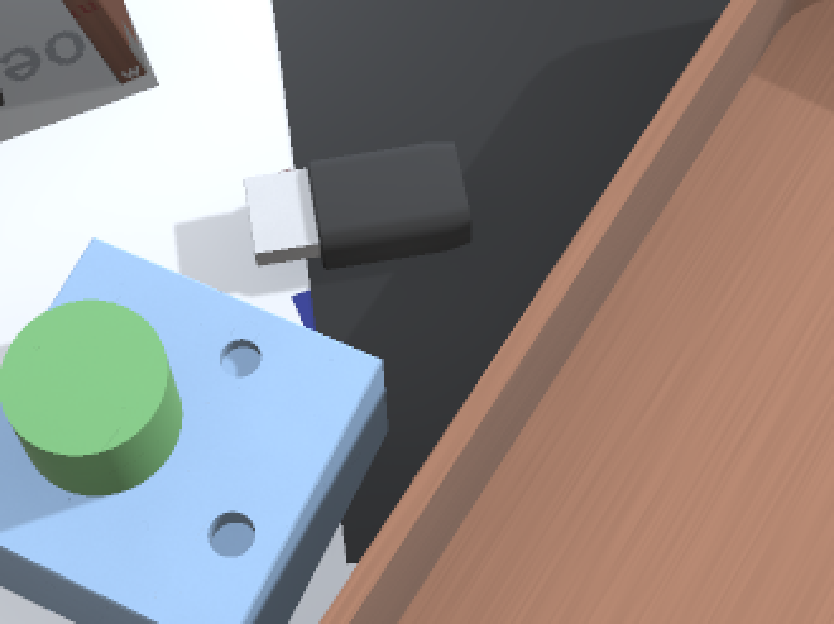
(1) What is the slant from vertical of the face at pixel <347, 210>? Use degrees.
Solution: 90 deg.
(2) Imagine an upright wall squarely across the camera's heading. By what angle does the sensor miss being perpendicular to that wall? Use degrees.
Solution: 26 deg.
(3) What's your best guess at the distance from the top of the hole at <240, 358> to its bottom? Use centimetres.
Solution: 0.4 centimeters.
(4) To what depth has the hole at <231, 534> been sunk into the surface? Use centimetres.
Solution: 0.6 centimeters.
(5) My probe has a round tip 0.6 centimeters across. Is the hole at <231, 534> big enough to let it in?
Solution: Yes.
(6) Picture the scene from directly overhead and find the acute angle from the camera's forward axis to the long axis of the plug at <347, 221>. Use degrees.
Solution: 82 deg.
